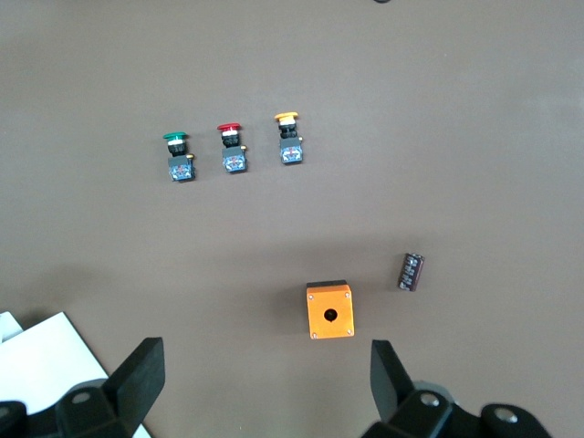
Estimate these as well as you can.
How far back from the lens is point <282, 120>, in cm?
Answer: 57.3 cm.
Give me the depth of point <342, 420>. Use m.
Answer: 0.665 m.
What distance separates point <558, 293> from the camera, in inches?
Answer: 24.6 in.
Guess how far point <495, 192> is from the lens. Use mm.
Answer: 605 mm.
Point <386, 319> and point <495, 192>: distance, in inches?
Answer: 11.6 in.
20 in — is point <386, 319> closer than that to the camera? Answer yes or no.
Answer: No.
